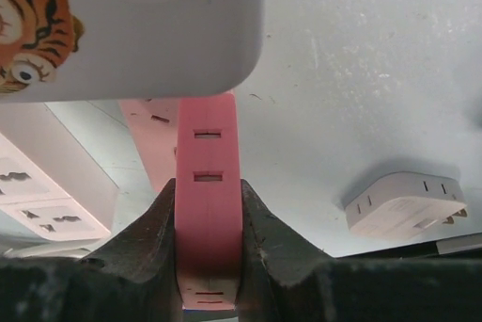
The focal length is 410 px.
Would cropping away the left half of the photo leave the white plug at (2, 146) in it?
no
For someone behind the camera facing the same way, is the white plug on their left-hand side?
yes
